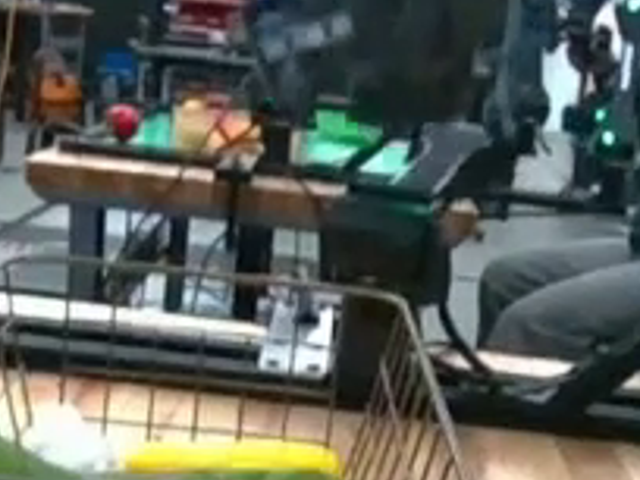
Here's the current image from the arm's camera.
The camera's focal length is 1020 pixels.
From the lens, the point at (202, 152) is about 188.5 cm away.
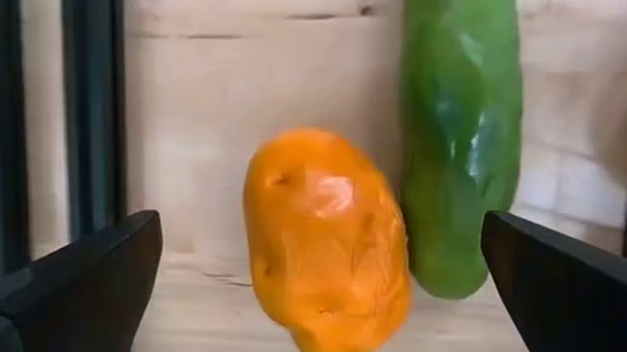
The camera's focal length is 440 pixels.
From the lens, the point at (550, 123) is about 19.2 cm away.
